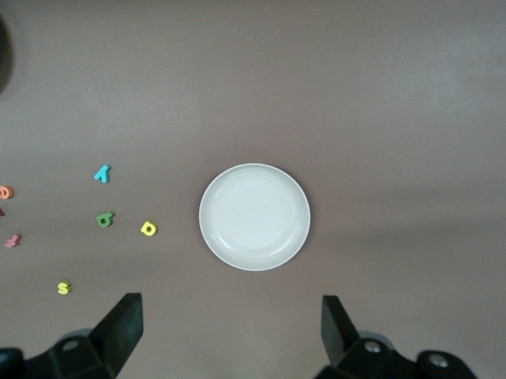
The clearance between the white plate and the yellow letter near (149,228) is 3.5 in.
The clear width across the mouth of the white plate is 7.4 in.
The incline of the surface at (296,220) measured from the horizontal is 20°.
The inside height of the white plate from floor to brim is 0.7 in.
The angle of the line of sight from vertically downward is 10°.
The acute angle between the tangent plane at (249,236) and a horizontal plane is 2°.
